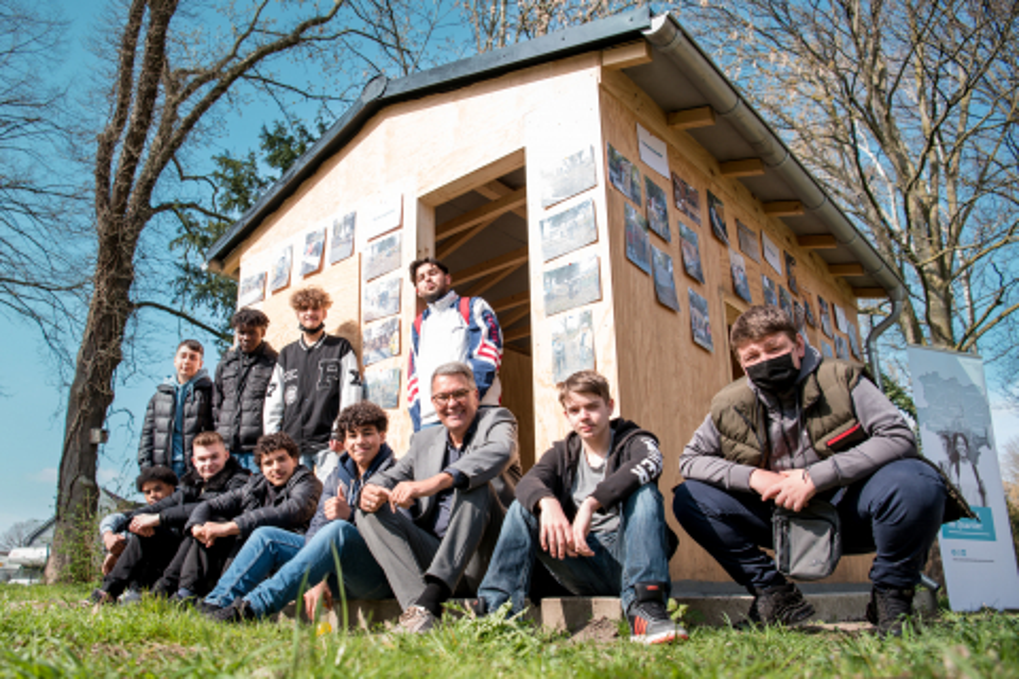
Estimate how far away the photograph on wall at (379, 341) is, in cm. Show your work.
Opposite edges: (398, 318), (364, 366)
Physical size ≈ 44.4 cm
Size in pixels = √((398 − 364)² + (366 − 318)²) = 59 px
Focal length ≈ 760 px
Depth = focal length × physical size ÷ size in pixels = 760 × 44.4 ÷ 59 = 571.9 cm
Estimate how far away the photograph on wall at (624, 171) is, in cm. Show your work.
Opposite edges: (608, 144), (640, 205)
Physical size ≈ 43.8 cm
Size in pixels = √((640 − 608)² + (205 − 144)²) = 69 px
Depth = focal length × physical size ÷ size in pixels = 760 × 43.8 ÷ 69 = 482.4 cm
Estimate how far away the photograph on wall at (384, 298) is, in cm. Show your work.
Opposite edges: (382, 278), (382, 317)
Physical size ≈ 30.4 cm
Size in pixels = 317 − 278 = 39 px
Depth = focal length × physical size ÷ size in pixels = 760 × 30.4 ÷ 39 = 592.4 cm
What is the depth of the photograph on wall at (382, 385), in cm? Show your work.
Opposite edges: (387, 368), (387, 409)
Physical size ≈ 29.6 cm
Size in pixels = 409 − 368 = 41 px
Depth = focal length × physical size ÷ size in pixels = 760 × 29.6 ÷ 41 = 548.7 cm
